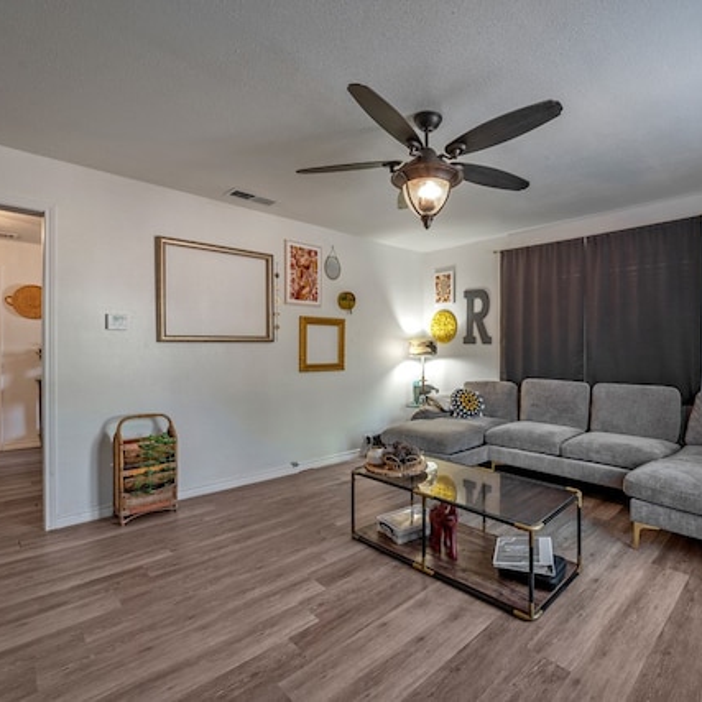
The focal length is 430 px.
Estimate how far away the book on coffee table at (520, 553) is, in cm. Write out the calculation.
Opposite edges: (493, 552), (554, 556)
Actual size ≈ 31.5 cm
Size in pixels = √((554 - 493)² + (556 - 552)²) = 61 px
Distance = focal length · actual size / size in pixels = 430 · 31.5 / 61 = 222.0 cm
